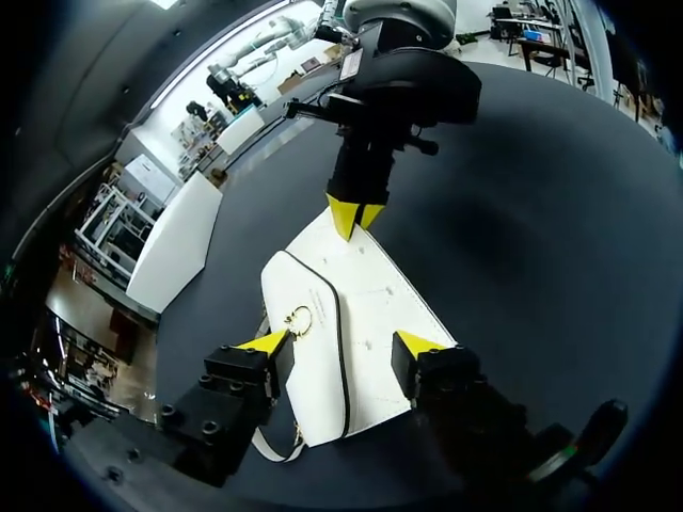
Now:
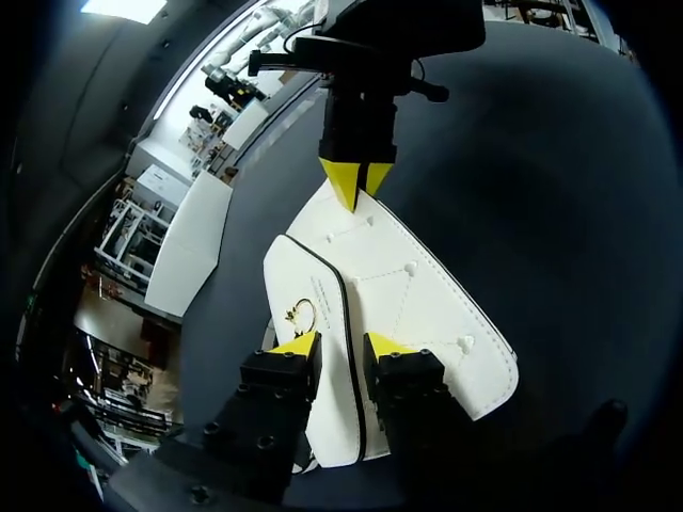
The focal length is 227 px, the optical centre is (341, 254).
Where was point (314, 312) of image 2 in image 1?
[311, 317]
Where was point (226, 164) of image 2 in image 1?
[213, 165]
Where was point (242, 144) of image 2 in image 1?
[235, 150]
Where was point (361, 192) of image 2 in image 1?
[356, 226]
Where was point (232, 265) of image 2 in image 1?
[219, 269]
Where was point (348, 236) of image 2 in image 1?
[343, 260]
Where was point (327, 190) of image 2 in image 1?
[326, 219]
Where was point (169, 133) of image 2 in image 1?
[162, 125]
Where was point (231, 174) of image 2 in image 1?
[217, 176]
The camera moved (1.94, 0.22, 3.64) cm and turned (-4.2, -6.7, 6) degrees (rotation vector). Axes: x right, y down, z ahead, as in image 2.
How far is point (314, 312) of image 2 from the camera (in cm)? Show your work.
Same point in image 1: (311, 317)
Lens distortion: small
With the camera's turn undone = (311, 317) rotated by (4.2, 6.7, -6) degrees = (344, 300)
Shift in x = 344 - 314 = 30 px
Pixels from centre = 344 - 341 = 3 px
Depth = (focal length * move right - pixels from centre * move ahead) / shift = (227 * 1.94 - 3 * 3.64) / 30 = (440.38 - 10.92) / 30 = 429.46 / 30 = 14.3 cm
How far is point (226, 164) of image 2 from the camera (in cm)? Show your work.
Same point in image 1: (213, 165)
Lens distortion: too large to triangulate
Depth ~ 460.9 cm
